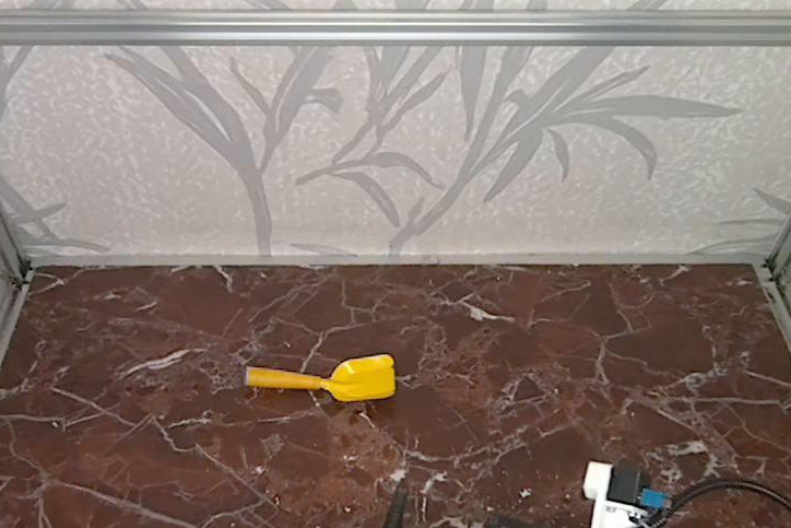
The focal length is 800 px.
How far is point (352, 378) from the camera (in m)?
1.097
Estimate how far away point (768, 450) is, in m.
1.033
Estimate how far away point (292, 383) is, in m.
1.084
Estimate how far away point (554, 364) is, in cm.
111.8
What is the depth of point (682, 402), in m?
1.080
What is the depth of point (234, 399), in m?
1.081
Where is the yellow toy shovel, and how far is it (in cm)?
(363, 377), 109.9 cm
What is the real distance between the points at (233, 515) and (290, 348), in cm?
26.5
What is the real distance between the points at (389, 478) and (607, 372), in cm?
34.5
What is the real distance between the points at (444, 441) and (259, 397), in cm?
25.4
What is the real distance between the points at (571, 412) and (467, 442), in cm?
15.0
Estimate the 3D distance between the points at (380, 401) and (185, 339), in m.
0.299
